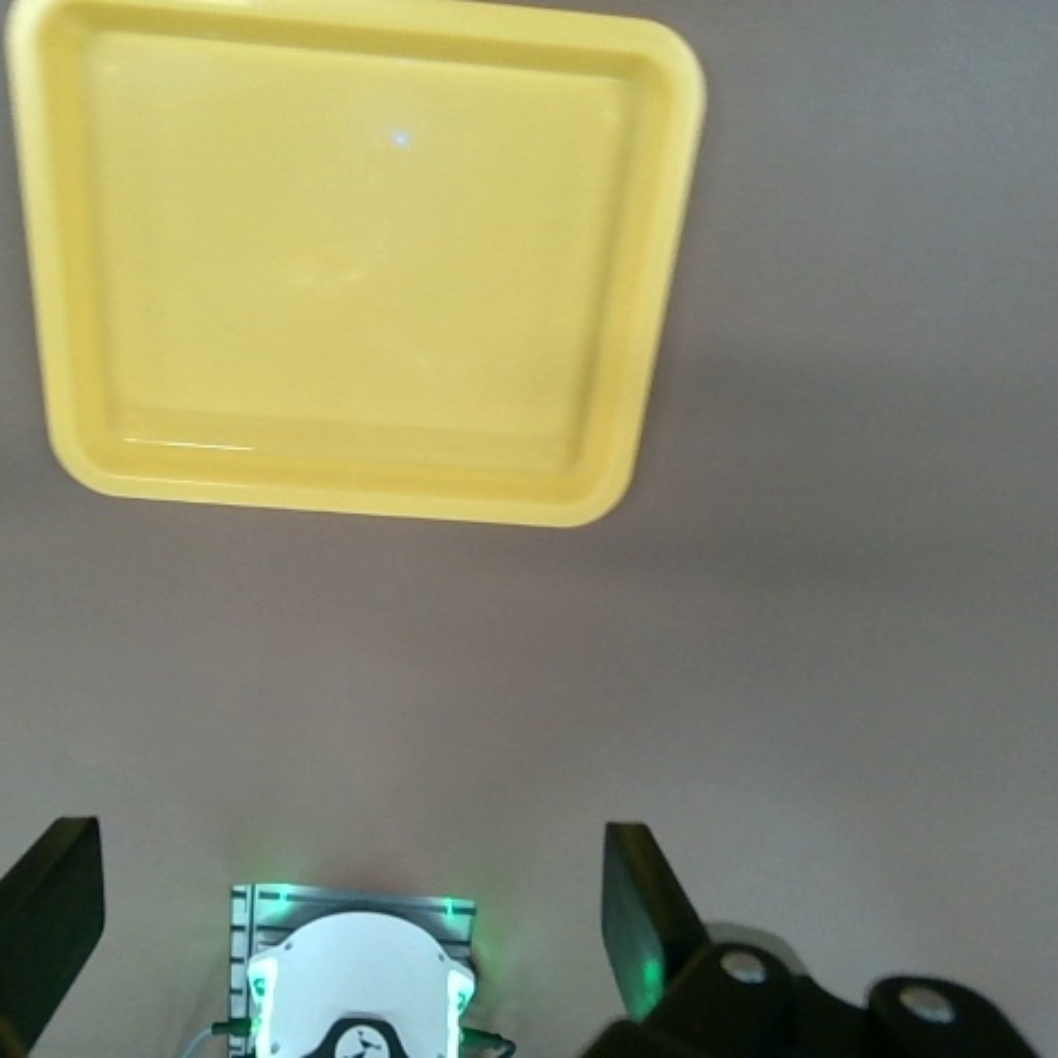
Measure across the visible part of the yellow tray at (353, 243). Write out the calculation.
Actual size ≈ 33.3 cm
Edges: (26, 231), (668, 274)
Apparent size = √((668 − 26)² + (274 − 231)²) = 643 px
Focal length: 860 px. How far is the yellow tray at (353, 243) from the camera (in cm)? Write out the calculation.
Depth = focal length × actual size / apparent size = 860 × 33.3 / 643 = 44.5 cm
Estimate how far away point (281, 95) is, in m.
0.435
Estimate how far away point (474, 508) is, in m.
0.509
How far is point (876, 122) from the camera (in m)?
0.443
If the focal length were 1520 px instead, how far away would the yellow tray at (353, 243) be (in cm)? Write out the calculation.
Depth = focal length × actual size / apparent size = 1520 × 33.3 / 643 = 78.7 cm
